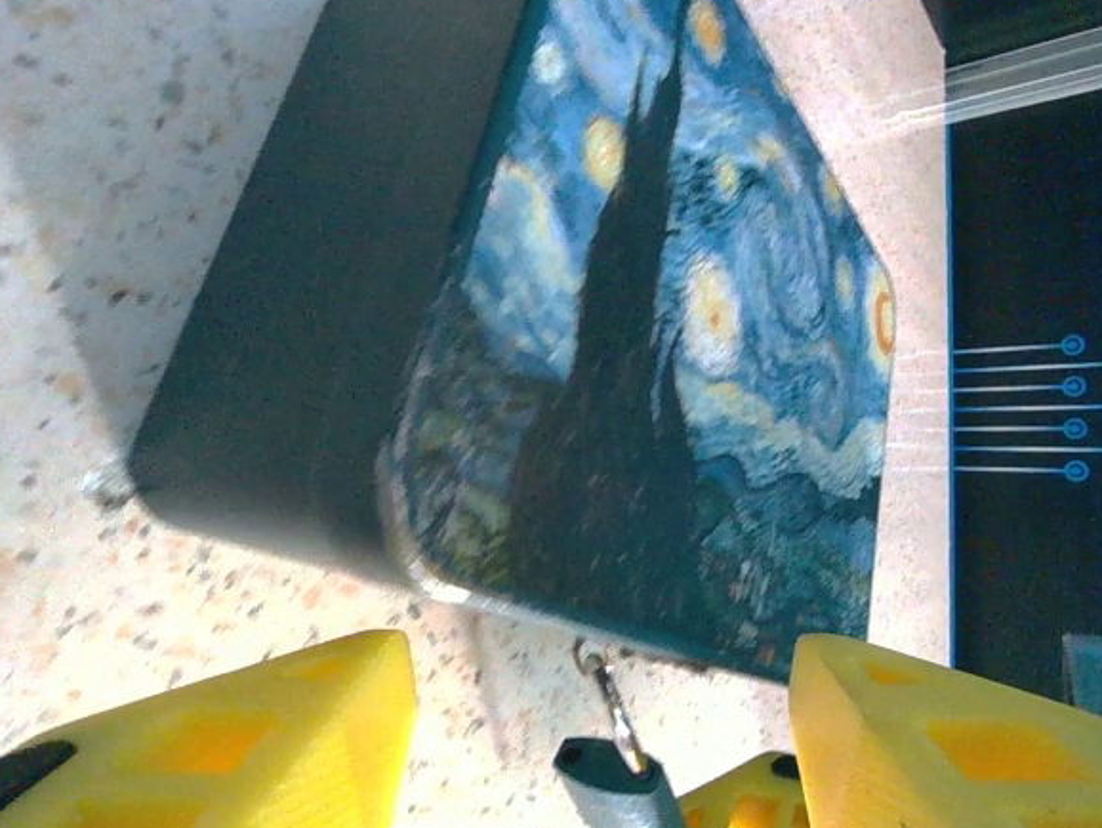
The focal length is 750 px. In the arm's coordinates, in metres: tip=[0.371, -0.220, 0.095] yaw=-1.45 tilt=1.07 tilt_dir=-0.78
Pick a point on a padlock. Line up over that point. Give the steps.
Padlock: pixel (618, 788)
Where the gripper would land: (245, 601)
Gap right in the image ≈ 0.053 m
Gap up in the image ≈ -0.039 m
Image right, in the arm's axes = (cos(yaw), sin(yaw)) = (cos(-1.45), sin(-1.45)) = (0.121, -0.993)
Image up, in the arm's axes = (-sin(yaw), cos(yaw)) = (0.993, 0.121)
Move = gap right × image right + gap up × image up = 0.053 × (0.121, -0.993) + (-0.039) × (0.993, 0.121) = (-0.032, -0.057) m
Target = tip + move = (0.371, -0.220) + (-0.032, -0.057) = (0.339, -0.277) m
Length of the move = √((-0.032)² + (-0.057)²) = 0.065 m
Lined up to begin with (within 0.02 m)? 0.065 ≥ 0.02, so no
